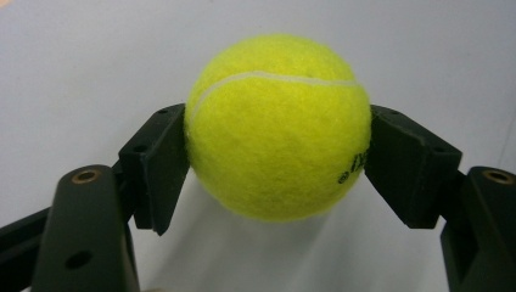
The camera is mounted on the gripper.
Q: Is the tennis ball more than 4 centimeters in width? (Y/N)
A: Y
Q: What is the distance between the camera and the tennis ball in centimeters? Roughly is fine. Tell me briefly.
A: Seen from the camera, the tennis ball lies at a depth of 8 centimeters.
